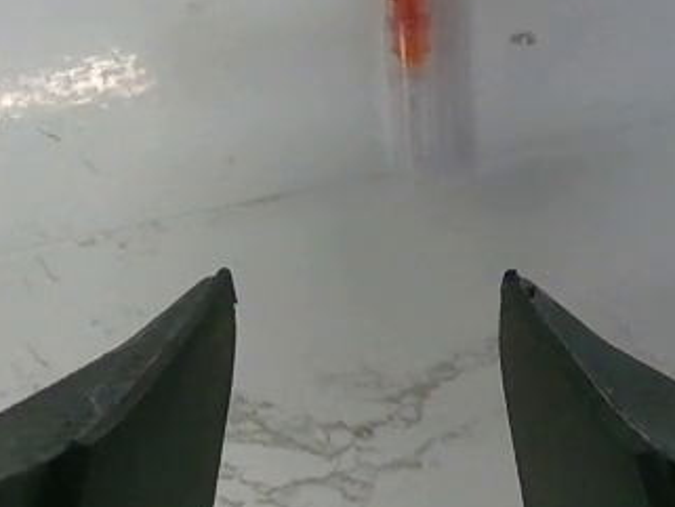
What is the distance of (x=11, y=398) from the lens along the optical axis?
220mm

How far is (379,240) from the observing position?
0.209m

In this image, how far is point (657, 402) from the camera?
8.9 cm

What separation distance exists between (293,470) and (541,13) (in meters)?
0.142

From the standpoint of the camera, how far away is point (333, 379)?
0.227m

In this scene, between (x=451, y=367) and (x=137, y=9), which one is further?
(x=451, y=367)

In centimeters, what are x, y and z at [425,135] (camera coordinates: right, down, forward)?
(2.1, -2.9, 19.7)

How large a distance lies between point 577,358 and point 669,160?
12.3cm

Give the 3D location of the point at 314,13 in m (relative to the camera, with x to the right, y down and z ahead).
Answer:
(-0.005, -0.054, 0.181)

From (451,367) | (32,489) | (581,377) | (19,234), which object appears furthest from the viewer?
(451,367)

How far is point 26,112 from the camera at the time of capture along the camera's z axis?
0.610 feet

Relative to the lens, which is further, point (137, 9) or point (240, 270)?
point (240, 270)

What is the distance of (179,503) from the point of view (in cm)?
11.0

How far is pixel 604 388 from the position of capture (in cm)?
9.4

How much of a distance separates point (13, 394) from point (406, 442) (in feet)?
0.351

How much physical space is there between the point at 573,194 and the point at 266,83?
8.3cm

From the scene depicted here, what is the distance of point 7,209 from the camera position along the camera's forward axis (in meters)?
0.196

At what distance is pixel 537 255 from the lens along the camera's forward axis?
0.707 ft

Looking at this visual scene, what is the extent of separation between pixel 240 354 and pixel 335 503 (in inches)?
2.34

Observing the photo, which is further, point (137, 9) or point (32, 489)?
point (137, 9)

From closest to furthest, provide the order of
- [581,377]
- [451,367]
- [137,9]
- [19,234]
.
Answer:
[581,377] < [137,9] < [19,234] < [451,367]

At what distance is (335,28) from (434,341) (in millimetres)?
90

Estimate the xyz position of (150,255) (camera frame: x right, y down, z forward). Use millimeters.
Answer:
(-46, 0, 205)
